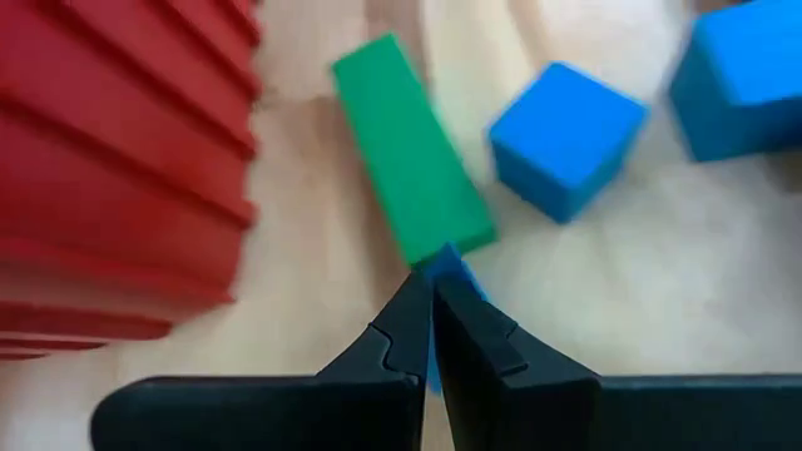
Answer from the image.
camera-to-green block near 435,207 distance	13.0 centimeters
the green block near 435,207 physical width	2.9 centimeters
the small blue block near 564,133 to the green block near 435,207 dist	4.4 centimeters
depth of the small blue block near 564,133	10.8 centimeters
